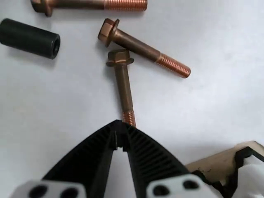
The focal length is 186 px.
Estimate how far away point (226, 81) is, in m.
0.159
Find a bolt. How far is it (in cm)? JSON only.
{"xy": [123, 89], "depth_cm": 14.6}
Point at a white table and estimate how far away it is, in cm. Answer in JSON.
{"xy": [214, 37], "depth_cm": 14.8}
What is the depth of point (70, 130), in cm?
16.1
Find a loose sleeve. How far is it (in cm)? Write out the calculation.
Position in the image: (29, 38)
Opposite edges: (25, 51), (32, 26)
Size in the image = sqrt((32 - 25)^2 + (51 - 26)^2) = 26 px
Real size: about 1.8 cm
Distance from the camera = focal length * real size / size in the image = 186 * 1.8 / 26 = 12.9 cm
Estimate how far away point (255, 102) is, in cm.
16.5
